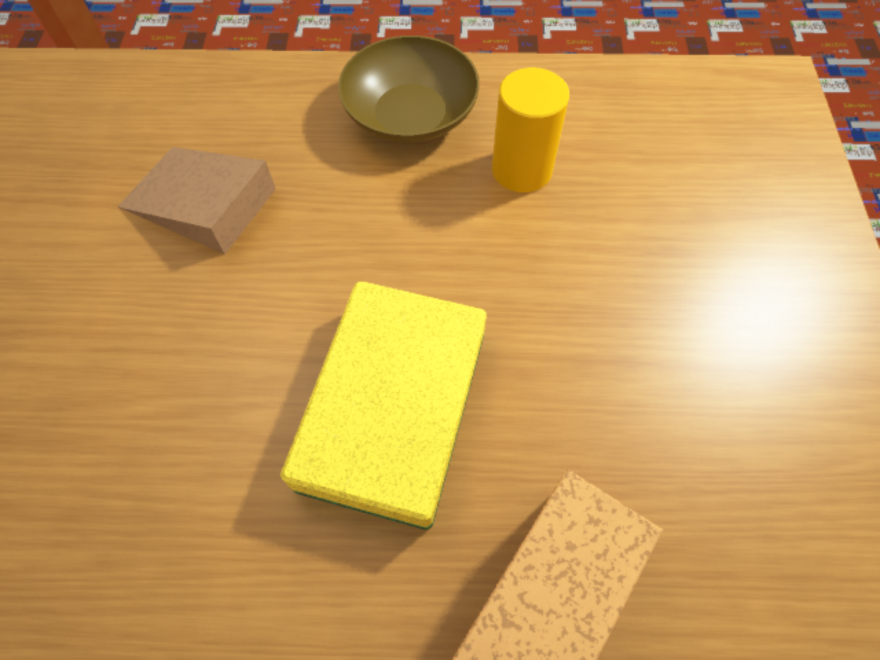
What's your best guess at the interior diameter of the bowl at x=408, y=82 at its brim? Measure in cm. 9 centimeters.
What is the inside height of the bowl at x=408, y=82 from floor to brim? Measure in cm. 2 centimeters.
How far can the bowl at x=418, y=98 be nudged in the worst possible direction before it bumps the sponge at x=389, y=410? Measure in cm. 10 centimeters.
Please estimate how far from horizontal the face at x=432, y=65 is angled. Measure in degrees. 41 degrees.
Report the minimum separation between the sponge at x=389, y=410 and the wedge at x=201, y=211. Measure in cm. 9 centimeters.
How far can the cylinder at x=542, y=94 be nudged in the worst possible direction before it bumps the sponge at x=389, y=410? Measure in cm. 10 centimeters.
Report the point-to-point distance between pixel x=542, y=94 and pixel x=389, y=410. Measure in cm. 19 centimeters.
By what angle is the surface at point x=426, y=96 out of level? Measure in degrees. 0 degrees.
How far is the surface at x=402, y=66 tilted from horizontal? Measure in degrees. 37 degrees.
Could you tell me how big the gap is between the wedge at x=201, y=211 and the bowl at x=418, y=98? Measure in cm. 6 centimeters.
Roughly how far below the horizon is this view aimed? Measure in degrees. 63 degrees.
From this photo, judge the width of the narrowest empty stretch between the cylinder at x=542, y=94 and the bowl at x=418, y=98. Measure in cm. 2 centimeters.
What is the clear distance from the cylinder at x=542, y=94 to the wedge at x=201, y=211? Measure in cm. 13 centimeters.
